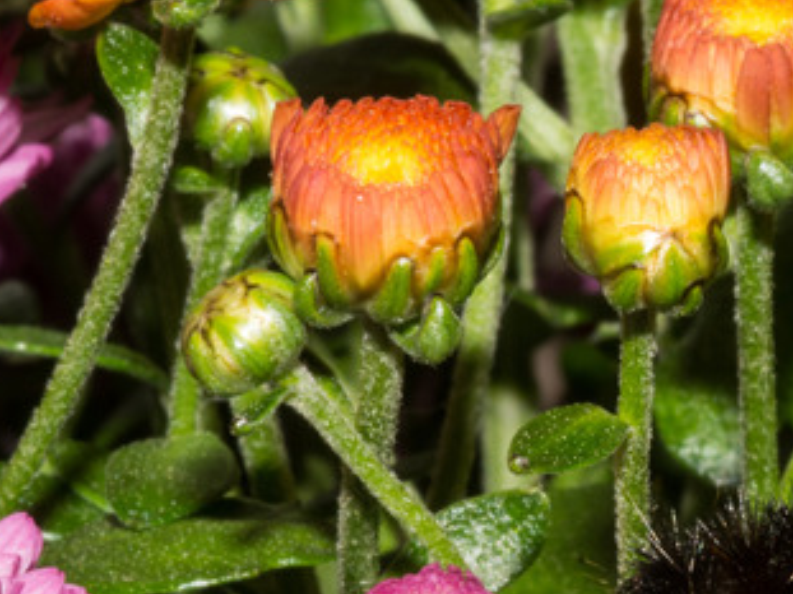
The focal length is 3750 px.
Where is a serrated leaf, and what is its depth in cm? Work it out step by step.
Position in the image: (184, 554)
Edge pixels: (44, 562), (332, 541)
Apparent span = sqrt((332 - 44)^2 + (562 - 541)^2) = 289 px
Real span: about 1.4 cm
Distance from the camera = focal length * real span / apparent span = 3750 * 1.4 / 289 = 18.2 cm
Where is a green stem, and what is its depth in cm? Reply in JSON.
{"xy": [493, 281], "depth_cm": 19.0}
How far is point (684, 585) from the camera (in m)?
0.160
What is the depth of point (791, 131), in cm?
17.3
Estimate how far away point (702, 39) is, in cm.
17.2
